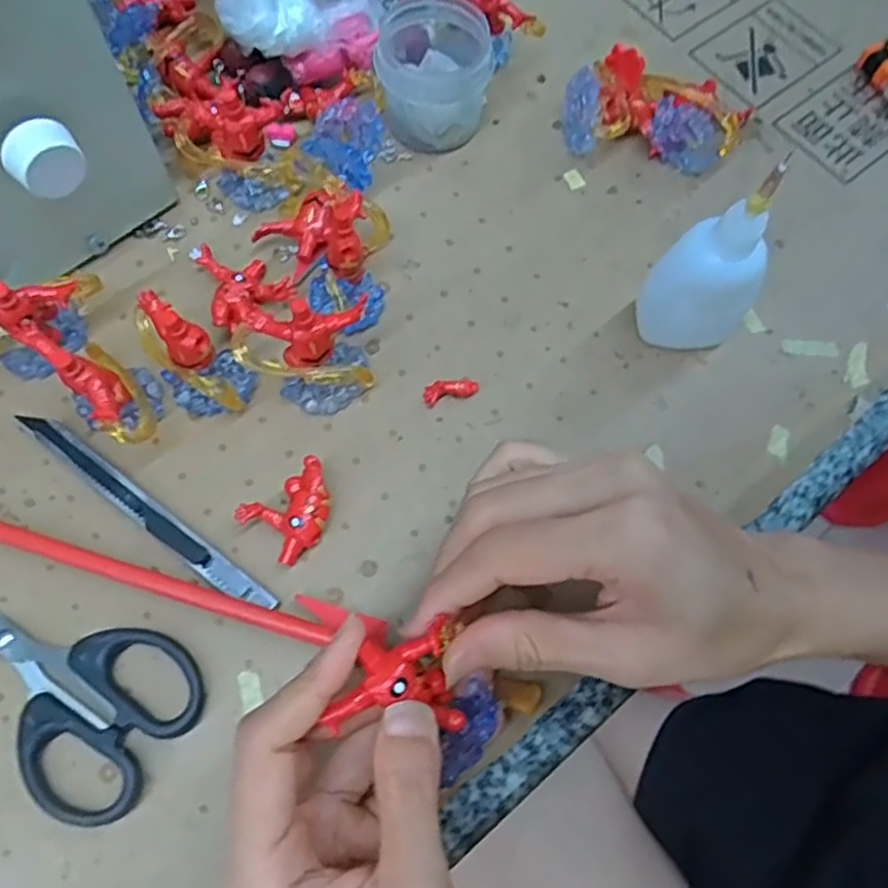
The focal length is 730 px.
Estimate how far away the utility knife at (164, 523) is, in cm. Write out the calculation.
Edges: (26, 416), (263, 607)
True span across the view ≈ 12.2 cm
Span in pixels = √((263 - 26)² + (607 - 416)²) = 304 px
Distance from the camera = focal length · true span / span in pixels = 730 · 12.2 / 304 = 29.3 cm
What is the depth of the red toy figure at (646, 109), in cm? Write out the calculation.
Edges: (565, 91), (748, 121)
True span across the view ≈ 9.0 cm
Span in pixels = √((748 - 565)² + (121 - 91)²) = 185 px
Distance from the camera = focal length · true span / span in pixels = 730 · 9.0 / 185 = 35.5 cm
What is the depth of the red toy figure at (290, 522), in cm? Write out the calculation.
Edges: (240, 524), (313, 455)
True span across the view ≈ 4.0 cm
Span in pixels = √((313 - 240)² + (524 - 455)²) = 100 px
Distance from the camera = focal length · true span / span in pixels = 730 · 4.0 / 100 = 29.2 cm
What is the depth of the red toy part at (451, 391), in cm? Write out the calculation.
Edges: (422, 397), (479, 383)
True span across the view ≈ 2.5 cm
Span in pixels = √((479 - 422)² + (397 - 383)²) = 59 px
Distance from the camera = focal length · true span / span in pixels = 730 · 2.5 / 59 = 30.9 cm
